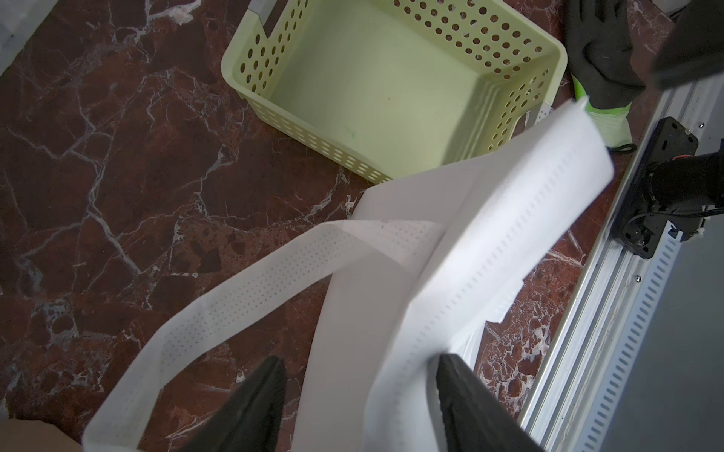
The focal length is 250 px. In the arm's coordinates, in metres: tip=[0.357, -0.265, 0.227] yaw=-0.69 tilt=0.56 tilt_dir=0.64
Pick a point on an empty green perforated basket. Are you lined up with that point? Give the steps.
Empty green perforated basket: pixel (371, 78)
Going straight down, the gripper lands at: (360, 367)
Gap right in the image ≈ 0.046 m
Gap up in the image ≈ 0.239 m
Image right, in the arm's axes = (cos(yaw), sin(yaw)) = (cos(-0.69), sin(-0.69)) = (0.771, -0.637)
Image up, in the arm's axes = (-sin(yaw), cos(yaw)) = (0.637, 0.771)
Move = gap right × image right + gap up × image up = 0.046 × (0.771, -0.637) + 0.239 × (0.637, 0.771) = (0.188, 0.155) m
Target = tip + move = (0.357, -0.265) + (0.188, 0.155) = (0.545, -0.110) m
Length of the move = √(0.188² + 0.155²) = 0.244 m
Lined up (within 0.02 m)? 0.244 ≥ 0.02, so no
